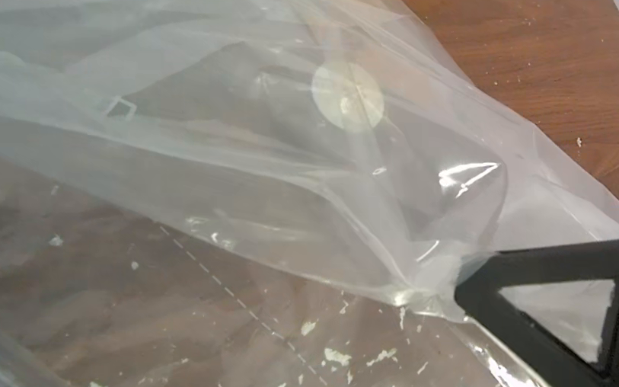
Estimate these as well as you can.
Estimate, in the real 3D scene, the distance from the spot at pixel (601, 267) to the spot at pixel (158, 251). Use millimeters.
208 mm
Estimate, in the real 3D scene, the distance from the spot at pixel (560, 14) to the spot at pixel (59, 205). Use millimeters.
480 mm
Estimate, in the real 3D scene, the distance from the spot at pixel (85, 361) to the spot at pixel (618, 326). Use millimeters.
214 mm
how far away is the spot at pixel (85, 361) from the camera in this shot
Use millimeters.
263 mm
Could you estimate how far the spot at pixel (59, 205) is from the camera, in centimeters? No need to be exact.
28 cm
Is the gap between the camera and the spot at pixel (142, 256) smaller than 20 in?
yes
